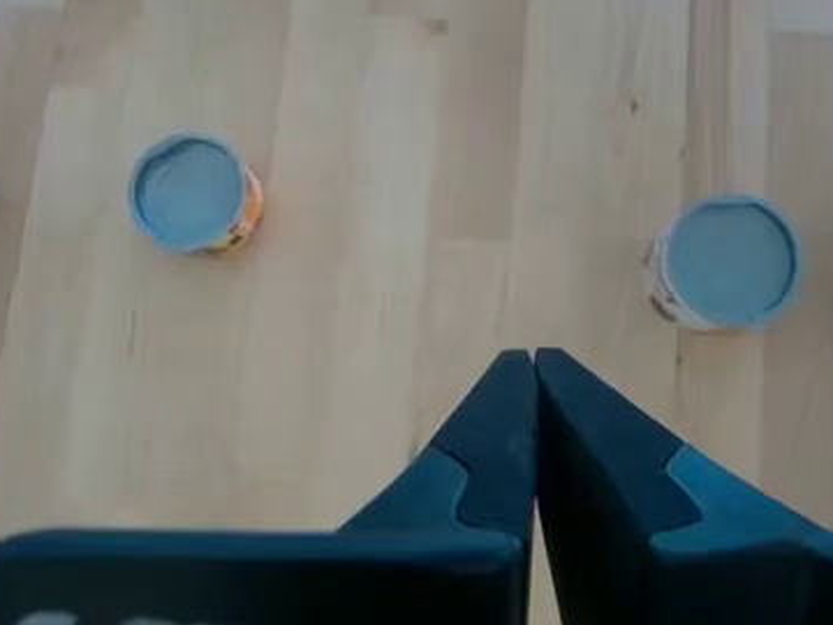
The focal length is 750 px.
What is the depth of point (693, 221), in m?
0.365
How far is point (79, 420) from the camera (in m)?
0.414
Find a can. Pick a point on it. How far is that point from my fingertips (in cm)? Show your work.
Where the fingertips would meet: at (524, 383), depth ≈ 11.0 cm
Can: at (195, 184), depth ≈ 40.4 cm
Ahead = object depth - fingertip depth = 40.4 - 11.0 = 29.4 cm
Right of the fingertips ≈ -15.0 cm
Down from the fingertips ≈ -5.6 cm
Straight-line distance = √(ahead² + right² + down²) = √(29.4² + (-15.0)² + (-5.6)²) = 33.5 cm
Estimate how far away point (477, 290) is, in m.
0.416
